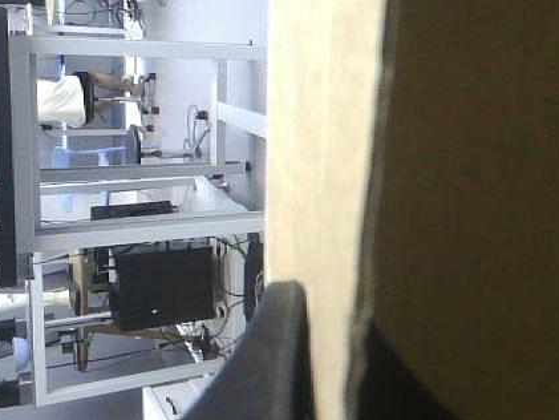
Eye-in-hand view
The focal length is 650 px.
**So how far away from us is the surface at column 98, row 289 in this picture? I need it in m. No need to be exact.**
0.73 m

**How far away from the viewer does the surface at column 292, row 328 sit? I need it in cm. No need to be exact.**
10 cm

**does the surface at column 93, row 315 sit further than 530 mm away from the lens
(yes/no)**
yes

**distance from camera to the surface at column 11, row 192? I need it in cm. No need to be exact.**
65 cm

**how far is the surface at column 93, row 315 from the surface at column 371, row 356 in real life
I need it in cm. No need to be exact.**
68 cm

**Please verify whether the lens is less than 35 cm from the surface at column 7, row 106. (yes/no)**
no

